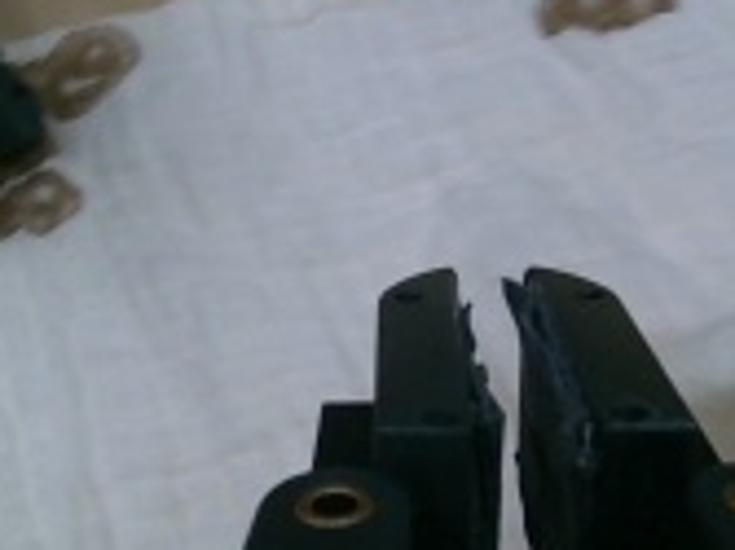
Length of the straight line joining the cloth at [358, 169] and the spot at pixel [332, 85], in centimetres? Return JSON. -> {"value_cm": 2.7}
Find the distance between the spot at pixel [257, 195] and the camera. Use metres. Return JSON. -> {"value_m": 0.211}
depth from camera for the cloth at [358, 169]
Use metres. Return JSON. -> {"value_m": 0.212}
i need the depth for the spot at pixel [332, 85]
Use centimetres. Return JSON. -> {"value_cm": 22.8}
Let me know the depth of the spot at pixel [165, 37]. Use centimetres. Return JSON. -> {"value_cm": 24.2}
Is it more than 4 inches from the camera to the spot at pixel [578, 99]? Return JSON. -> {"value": true}
